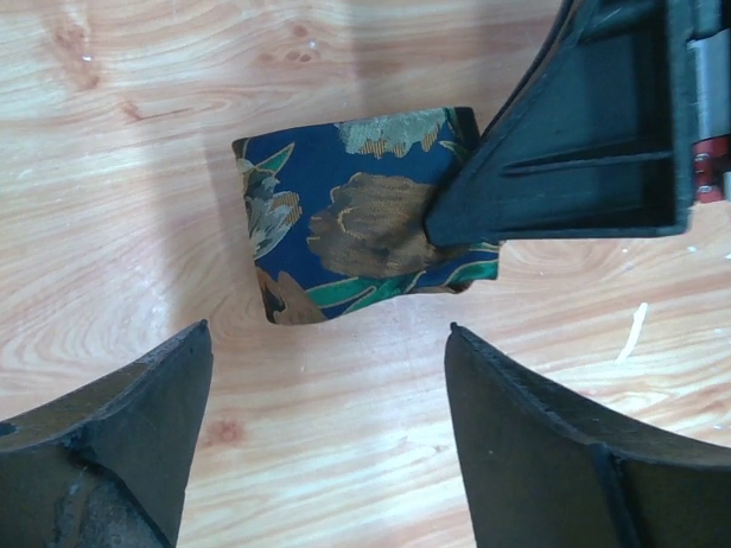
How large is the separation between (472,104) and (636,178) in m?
0.102

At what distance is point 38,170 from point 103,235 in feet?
0.116

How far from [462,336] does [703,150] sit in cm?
9.0

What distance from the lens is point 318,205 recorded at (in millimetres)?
171

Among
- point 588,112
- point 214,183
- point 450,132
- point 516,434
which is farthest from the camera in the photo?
point 214,183

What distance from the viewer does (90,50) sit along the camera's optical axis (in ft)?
0.649

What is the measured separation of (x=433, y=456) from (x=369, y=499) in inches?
1.45

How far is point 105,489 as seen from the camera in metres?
0.075

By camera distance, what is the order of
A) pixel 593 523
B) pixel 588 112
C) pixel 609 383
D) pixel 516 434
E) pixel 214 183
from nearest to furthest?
pixel 593 523 → pixel 516 434 → pixel 588 112 → pixel 214 183 → pixel 609 383

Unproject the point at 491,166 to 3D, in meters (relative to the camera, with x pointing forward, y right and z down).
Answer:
(0.167, 0.040, -0.034)

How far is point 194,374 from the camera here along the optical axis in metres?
0.126

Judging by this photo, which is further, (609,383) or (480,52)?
(609,383)

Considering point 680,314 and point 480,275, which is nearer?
point 480,275

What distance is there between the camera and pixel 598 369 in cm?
26.8

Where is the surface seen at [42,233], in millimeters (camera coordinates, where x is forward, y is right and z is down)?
(198, -131, -17)

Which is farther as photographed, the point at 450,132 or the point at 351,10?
the point at 351,10

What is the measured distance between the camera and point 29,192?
0.196 meters

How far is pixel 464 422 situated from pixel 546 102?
0.096m

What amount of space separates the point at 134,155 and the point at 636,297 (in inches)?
9.84

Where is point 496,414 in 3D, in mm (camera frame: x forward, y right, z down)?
(105, 26, 29)

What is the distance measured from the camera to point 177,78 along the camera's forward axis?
0.207m

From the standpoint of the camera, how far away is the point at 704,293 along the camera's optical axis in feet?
0.921

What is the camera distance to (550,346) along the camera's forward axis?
0.260 meters
